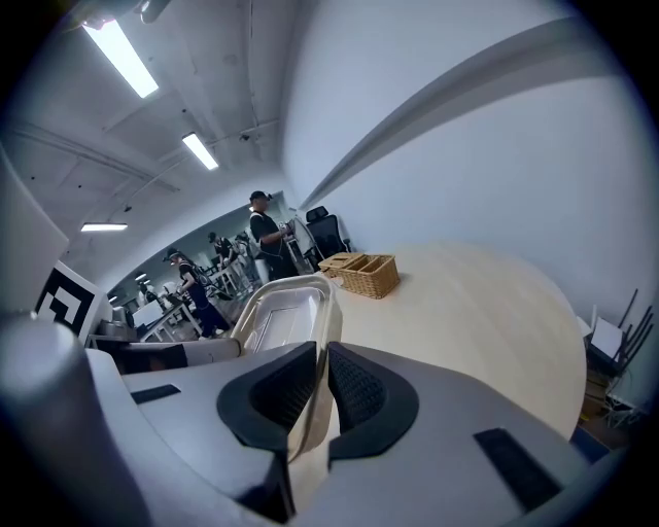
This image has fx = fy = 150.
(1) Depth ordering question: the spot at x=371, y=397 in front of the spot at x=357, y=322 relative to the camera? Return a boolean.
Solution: true
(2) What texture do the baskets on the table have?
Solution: They have a woven, wicker-like texture.
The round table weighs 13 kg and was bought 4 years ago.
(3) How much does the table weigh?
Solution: 13 kg
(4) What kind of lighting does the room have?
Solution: Bright white ceiling lights
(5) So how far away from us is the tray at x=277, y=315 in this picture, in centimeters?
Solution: The camera is 15.5 cm from the tray at x=277, y=315.
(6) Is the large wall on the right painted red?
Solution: No, the wall is a pale bluish white.
